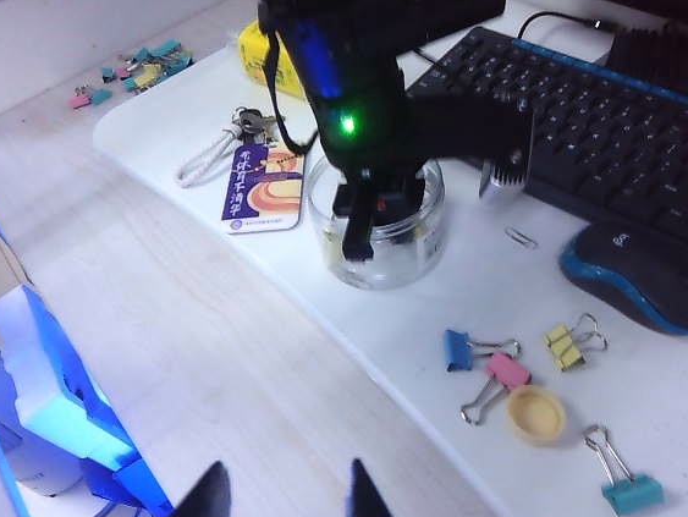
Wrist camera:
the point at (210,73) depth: 0.64 m
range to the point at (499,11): 0.28 m
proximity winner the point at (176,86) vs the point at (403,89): the point at (403,89)
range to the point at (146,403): 0.45 m
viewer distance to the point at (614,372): 0.35 m
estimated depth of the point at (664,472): 0.31 m
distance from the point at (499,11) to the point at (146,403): 0.38 m
